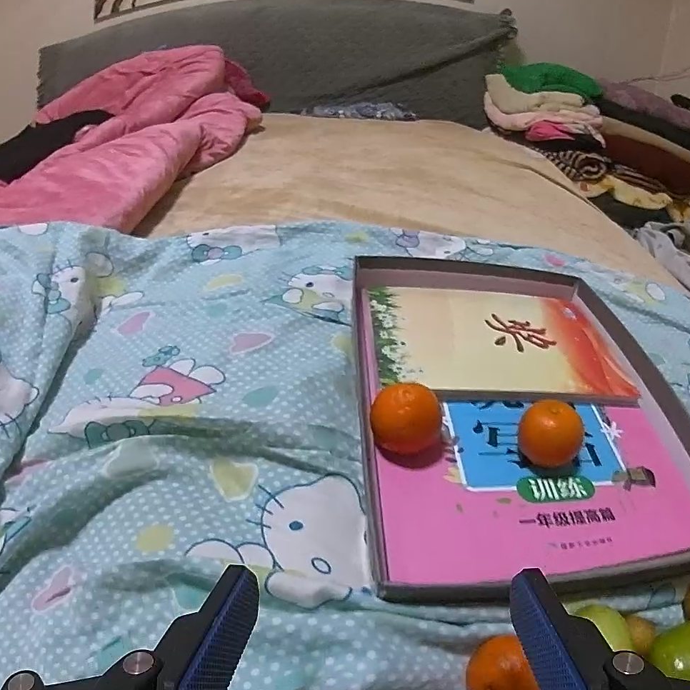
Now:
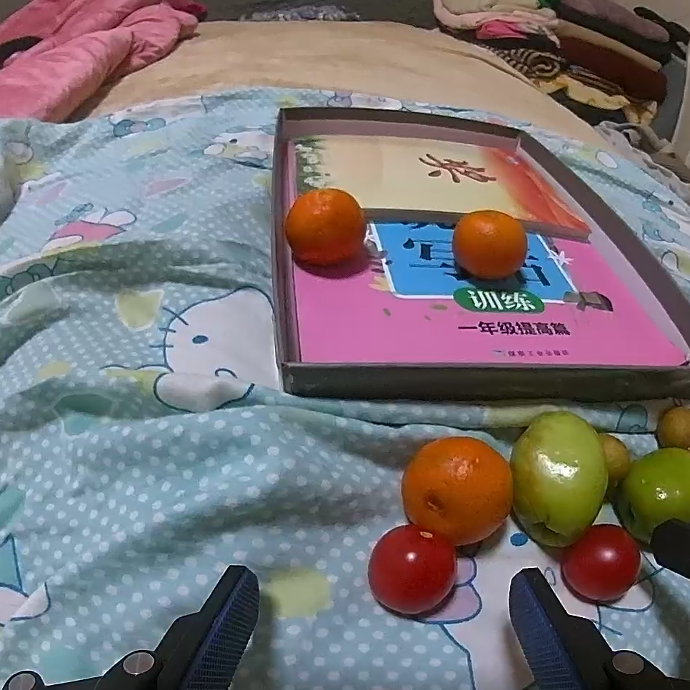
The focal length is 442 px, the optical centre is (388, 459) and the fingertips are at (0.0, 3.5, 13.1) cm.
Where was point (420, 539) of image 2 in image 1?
out of view
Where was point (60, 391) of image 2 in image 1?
[173, 568]
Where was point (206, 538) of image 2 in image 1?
out of view
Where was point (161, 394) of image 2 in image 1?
[270, 589]
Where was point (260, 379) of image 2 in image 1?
[353, 576]
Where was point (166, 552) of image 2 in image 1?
out of view
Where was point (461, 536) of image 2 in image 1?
out of view
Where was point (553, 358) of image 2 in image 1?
[598, 549]
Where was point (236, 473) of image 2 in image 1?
[339, 668]
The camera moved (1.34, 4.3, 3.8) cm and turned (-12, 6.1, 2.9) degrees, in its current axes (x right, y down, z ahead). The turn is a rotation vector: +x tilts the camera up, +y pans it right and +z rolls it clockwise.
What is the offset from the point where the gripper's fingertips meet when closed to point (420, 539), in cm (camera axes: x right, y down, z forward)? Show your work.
Match in image 1: out of view, so can't triangulate
Depth ≈ 13.5 cm
Right of the camera = (x - centre x) · depth / focal length = (420 - 388) · 13.5 / 442 = 1.0 cm
Down from the camera = (y - centre y) · depth / focal length = (539 - 459) · 13.5 / 442 = 2.4 cm
Offset = (right, down, depth) - fingertips = (1.0, 2.4, 13.5) - (0.0, 3.5, 13.1) = (1.0, -1.1, 0.4) cm
Between the fingers? maybe
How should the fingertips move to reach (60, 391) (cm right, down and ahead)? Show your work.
Match in image 1: (173, 568)
Lens distortion: too large to triangulate
Depth ≈ 13.3 cm
Right of the camera ≈ -12.5 cm
Down from the camera ≈ -2.6 cm
Offset = (right, down, depth) - fingertips = (-12.5, -2.6, 13.3) - (0.0, 3.5, 13.1) = (-12.5, -6.1, 0.2) cm
Between the fingers? no
